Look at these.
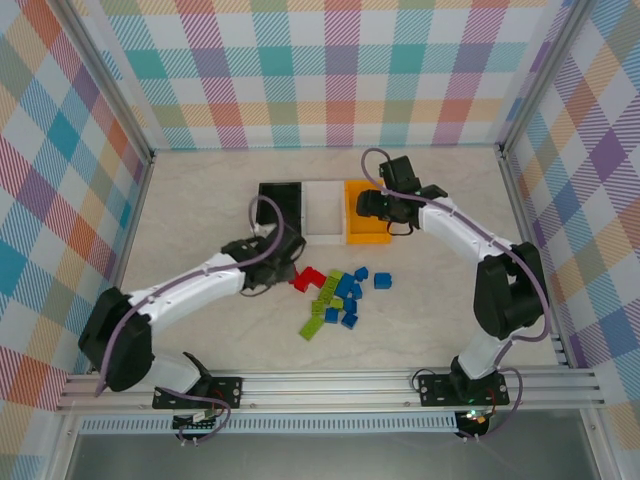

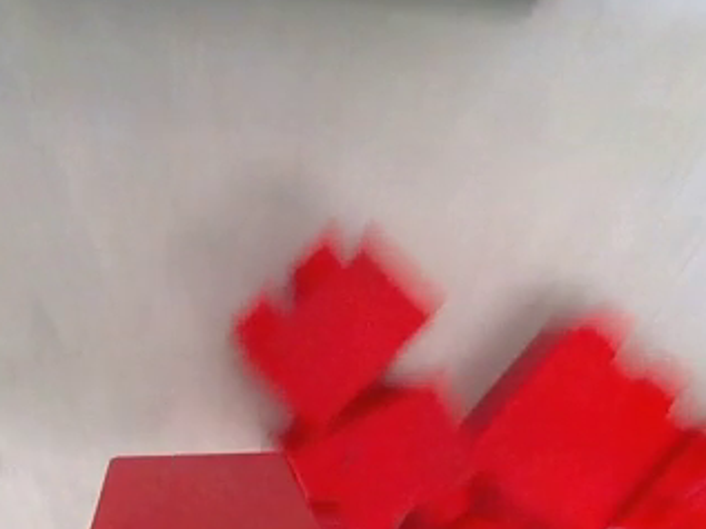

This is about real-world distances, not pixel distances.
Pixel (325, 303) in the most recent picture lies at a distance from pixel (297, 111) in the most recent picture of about 5 cm.
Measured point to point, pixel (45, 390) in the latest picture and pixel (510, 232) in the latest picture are 10 cm apart.
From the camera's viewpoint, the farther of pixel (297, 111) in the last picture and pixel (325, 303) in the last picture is pixel (297, 111) in the last picture.
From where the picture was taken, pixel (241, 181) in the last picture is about 19 cm away.
